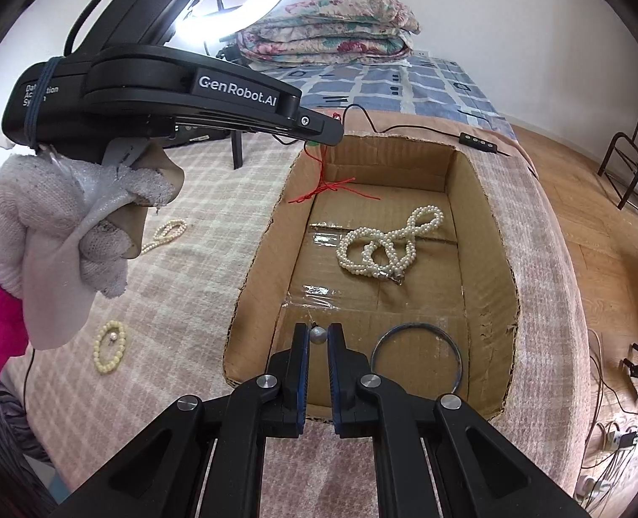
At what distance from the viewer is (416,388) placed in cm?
15.9

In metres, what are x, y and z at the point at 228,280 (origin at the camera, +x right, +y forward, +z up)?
(-0.089, 0.243, -0.021)

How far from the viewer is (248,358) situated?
157 millimetres

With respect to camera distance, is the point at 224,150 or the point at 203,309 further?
the point at 224,150

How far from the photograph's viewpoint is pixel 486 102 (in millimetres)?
546

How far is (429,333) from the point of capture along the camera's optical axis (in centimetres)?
18.2

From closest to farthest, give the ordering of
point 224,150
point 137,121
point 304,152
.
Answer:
point 137,121 < point 304,152 < point 224,150

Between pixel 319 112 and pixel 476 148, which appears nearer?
pixel 476 148

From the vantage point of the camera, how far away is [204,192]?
1.121 ft

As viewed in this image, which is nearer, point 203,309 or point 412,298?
point 412,298

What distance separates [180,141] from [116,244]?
0.48 metres

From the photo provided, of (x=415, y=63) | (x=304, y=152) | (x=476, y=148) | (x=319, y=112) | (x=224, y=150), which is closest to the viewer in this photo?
(x=304, y=152)

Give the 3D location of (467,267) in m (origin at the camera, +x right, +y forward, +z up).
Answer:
(0.132, 0.205, -0.007)

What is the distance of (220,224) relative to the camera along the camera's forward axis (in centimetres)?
29.3

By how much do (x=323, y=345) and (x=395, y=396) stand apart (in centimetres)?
13.0

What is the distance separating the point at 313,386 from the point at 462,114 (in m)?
0.62

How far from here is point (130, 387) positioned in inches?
7.14

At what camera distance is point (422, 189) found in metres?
0.28

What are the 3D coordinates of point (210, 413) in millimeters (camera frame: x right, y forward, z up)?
(-32, 62, -46)

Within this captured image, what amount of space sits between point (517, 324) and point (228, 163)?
422 mm

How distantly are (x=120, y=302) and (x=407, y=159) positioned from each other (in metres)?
0.38

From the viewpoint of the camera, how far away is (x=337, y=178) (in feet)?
0.99

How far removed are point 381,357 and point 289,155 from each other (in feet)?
1.01
